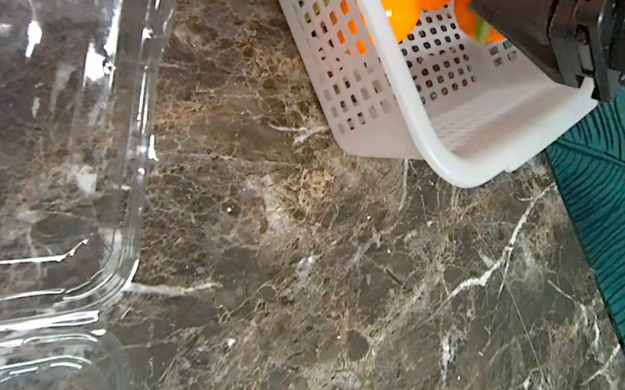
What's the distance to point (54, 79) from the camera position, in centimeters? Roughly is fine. 26
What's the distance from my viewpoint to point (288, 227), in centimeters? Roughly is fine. 31
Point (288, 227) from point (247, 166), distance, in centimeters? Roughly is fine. 4
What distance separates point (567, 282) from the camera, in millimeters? 462
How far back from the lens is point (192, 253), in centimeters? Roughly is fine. 28
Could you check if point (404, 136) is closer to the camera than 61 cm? Yes.
